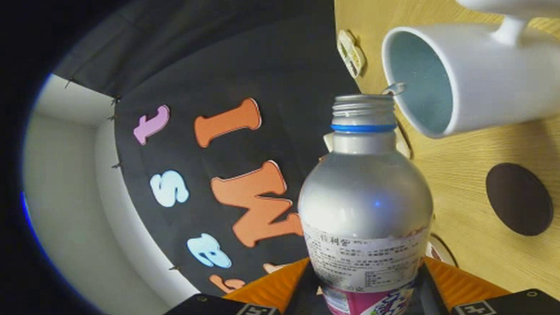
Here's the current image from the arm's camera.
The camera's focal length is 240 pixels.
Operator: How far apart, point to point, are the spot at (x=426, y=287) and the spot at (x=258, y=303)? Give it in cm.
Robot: My estimate is 8.2 centimeters.
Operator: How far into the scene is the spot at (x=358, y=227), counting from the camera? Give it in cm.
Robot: I'd estimate 8.3 centimeters.
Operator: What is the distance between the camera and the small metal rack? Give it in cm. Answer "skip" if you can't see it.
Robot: skip
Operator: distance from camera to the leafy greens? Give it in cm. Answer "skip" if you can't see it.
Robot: skip
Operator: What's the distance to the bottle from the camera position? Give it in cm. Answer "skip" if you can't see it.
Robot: Approximately 8.3 centimeters.
